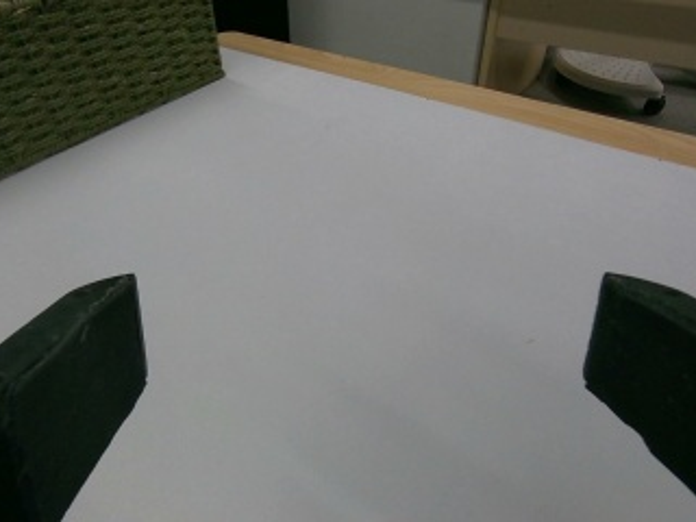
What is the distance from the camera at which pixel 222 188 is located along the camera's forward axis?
361 mm

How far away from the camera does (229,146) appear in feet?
1.336

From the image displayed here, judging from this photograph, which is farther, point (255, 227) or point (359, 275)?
point (255, 227)

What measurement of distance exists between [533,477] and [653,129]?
379mm

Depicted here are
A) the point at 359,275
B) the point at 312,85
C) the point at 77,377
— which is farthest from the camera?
the point at 312,85

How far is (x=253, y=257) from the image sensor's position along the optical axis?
0.302 meters

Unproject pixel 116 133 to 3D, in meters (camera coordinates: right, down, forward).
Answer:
(-0.219, -0.120, 0.433)

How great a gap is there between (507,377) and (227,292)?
162 millimetres

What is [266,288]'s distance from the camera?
28.3 cm

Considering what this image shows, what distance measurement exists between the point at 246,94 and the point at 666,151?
1.283 feet

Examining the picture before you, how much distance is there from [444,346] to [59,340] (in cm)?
20.8

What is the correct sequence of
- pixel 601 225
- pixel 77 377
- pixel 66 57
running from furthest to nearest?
pixel 66 57, pixel 601 225, pixel 77 377

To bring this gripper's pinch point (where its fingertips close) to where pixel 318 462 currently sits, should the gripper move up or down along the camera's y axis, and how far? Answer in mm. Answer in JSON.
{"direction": "down", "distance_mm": 81}

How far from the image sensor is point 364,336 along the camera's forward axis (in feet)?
0.838

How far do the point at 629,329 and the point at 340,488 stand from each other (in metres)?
0.148

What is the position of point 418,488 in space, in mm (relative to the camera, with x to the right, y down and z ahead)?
(29, 94, 197)

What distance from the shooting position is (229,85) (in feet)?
1.651

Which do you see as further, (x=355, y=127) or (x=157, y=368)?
(x=355, y=127)

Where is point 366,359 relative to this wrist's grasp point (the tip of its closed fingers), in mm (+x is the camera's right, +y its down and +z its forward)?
(7, 44, 131)

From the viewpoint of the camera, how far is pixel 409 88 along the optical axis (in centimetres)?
52.6

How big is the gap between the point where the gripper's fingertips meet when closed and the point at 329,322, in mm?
153

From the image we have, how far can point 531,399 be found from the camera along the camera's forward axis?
0.226 m

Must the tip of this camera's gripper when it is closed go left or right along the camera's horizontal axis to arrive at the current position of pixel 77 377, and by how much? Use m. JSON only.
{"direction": "left", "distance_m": 0.043}

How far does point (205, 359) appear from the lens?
245mm

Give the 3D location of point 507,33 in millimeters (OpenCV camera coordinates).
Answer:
(464, -664, 1400)

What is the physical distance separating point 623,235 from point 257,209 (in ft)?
0.795

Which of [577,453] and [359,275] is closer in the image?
[577,453]
